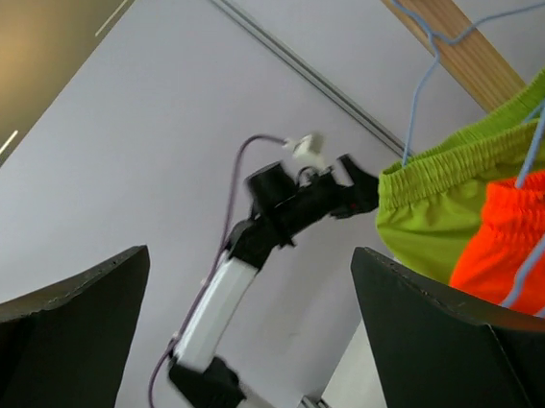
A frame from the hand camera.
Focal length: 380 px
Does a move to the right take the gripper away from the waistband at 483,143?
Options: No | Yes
No
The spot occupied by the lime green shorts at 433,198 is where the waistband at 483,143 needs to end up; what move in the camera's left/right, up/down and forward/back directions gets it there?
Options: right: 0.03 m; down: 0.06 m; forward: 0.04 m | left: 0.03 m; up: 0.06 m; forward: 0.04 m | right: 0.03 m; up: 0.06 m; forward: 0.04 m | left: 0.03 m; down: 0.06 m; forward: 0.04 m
left: 0.03 m; down: 0.06 m; forward: 0.04 m
